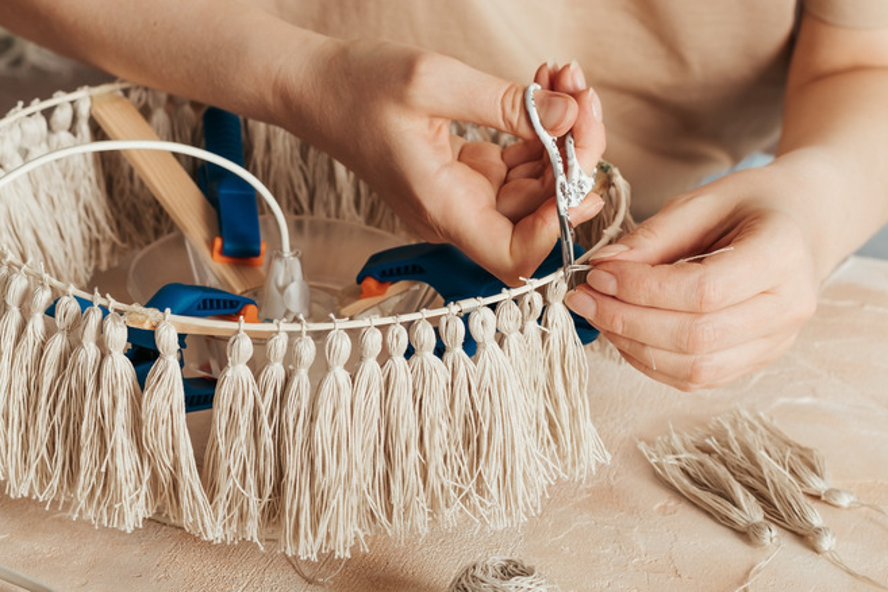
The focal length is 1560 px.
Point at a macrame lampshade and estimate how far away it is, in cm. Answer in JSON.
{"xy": [275, 383], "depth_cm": 68.3}
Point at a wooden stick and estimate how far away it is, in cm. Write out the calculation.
Position in the image: (172, 189)
Endpoints: (102, 95), (248, 289)
Size in the image = √((248 − 102)² + (289 − 95)²) = 243 px
Actual size ≈ 13.7 cm
Distance from the camera = focal length × actual size ÷ size in the image = 1560 × 13.7 ÷ 243 = 88.0 cm
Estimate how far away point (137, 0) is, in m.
0.856
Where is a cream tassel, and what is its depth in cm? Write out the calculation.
Position in the image: (333, 454)
Endpoints: (333, 554), (335, 330)
Size in the image = √((335 − 333)² + (554 − 330)²) = 224 px
Actual size ≈ 9.8 cm
Distance from the camera = focal length × actual size ÷ size in the image = 1560 × 9.8 ÷ 224 = 68.3 cm
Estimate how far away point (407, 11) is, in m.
0.955
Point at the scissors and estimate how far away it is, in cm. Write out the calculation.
Position in the image: (564, 180)
Endpoints: (538, 84), (569, 281)
Size in the image = √((569 − 538)² + (281 − 84)²) = 199 px
Actual size ≈ 9.5 cm
Distance from the camera = focal length × actual size ÷ size in the image = 1560 × 9.5 ÷ 199 = 74.5 cm
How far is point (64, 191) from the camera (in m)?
0.894
